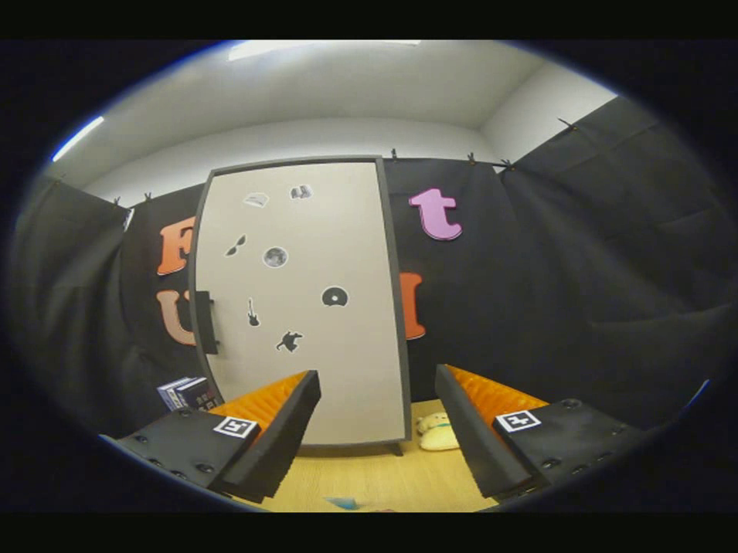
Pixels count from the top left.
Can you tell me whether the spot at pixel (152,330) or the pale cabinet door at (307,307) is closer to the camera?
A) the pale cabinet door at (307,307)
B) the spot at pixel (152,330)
A
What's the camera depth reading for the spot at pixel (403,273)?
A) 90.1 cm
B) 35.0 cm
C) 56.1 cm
A
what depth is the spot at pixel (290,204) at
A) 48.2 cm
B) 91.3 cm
A
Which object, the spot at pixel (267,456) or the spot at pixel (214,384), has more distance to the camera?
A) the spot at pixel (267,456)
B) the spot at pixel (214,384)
B
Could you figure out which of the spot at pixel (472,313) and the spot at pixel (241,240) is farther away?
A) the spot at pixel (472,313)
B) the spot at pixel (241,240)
A
